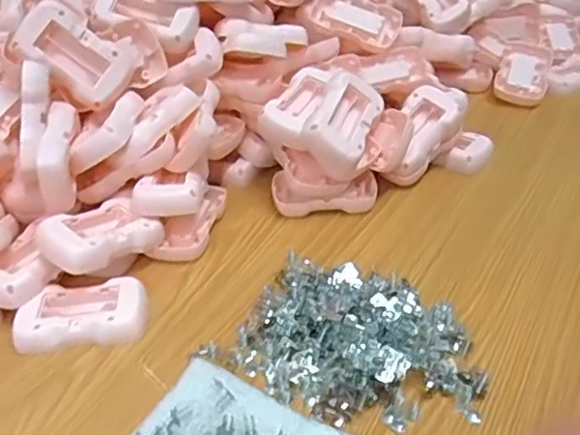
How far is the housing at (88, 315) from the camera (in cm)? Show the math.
Edges: (12, 323), (148, 307)
Actual size ~ 9.4 cm
Apparent size = sqrt((148 - 12)**2 + (323 - 307)**2) = 137 px
Focal length ~ 610 px
Distance from the camera = focal length * actual size / apparent size = 610 * 9.4 / 137 = 41.9 cm
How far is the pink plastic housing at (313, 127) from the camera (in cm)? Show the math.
Edges: (262, 107), (362, 158)
Actual size ~ 9.4 cm
Apparent size = sqrt((362 - 262)**2 + (158 - 107)**2) = 112 px
Distance from the camera = focal length * actual size / apparent size = 610 * 9.4 / 112 = 51.2 cm
